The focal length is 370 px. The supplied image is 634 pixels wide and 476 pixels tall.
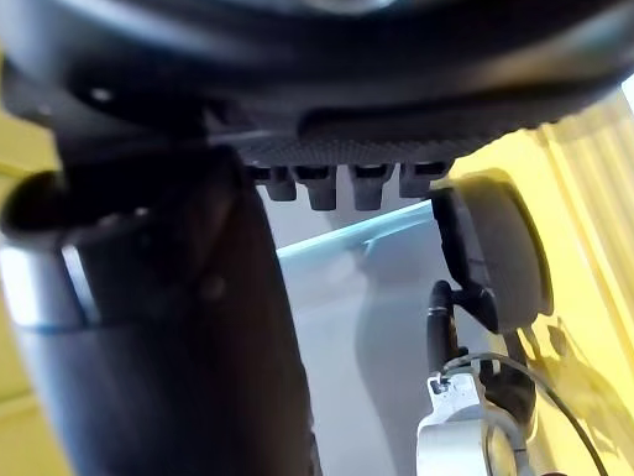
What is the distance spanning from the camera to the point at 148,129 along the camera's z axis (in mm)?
62

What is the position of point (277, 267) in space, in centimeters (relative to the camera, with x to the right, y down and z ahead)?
(-0.8, 0.6, 7.4)

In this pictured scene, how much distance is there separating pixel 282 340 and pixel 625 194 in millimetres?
204

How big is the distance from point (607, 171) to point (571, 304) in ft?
0.32

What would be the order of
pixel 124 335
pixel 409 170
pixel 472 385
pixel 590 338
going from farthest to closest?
pixel 472 385, pixel 590 338, pixel 409 170, pixel 124 335

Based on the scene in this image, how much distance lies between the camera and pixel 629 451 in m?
0.23

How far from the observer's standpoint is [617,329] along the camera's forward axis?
203mm

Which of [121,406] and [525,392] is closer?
[121,406]

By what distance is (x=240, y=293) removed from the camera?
6.3 centimetres

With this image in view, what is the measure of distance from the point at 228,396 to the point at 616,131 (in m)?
0.23

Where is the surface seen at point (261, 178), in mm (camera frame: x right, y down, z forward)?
(-18, -19, 118)

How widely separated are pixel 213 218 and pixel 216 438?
0.04m

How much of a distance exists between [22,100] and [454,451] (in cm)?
32.5

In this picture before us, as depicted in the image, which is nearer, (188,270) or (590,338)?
(188,270)

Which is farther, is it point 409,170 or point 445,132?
point 409,170

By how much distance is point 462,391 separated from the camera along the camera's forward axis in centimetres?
32.9

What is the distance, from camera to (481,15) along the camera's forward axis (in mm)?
52

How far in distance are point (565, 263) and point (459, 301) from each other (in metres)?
0.13

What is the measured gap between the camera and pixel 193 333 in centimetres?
5.6

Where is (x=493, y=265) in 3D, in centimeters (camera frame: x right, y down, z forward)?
(13.6, 2.1, 29.2)

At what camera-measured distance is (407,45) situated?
54mm

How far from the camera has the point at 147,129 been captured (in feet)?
0.20

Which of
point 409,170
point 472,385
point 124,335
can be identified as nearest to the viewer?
point 124,335
